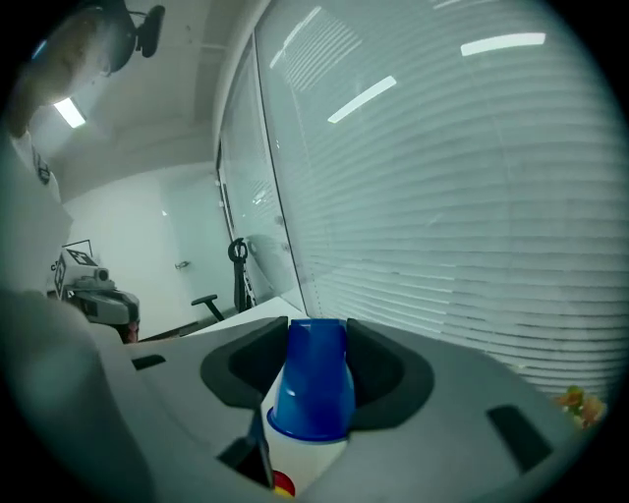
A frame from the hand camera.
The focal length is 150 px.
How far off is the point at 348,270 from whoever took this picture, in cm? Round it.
36 cm
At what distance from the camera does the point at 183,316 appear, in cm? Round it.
166 cm
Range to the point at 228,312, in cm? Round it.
205 cm
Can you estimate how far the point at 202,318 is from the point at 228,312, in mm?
414 mm
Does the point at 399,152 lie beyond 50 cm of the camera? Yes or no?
no
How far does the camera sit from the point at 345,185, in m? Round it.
0.30 m
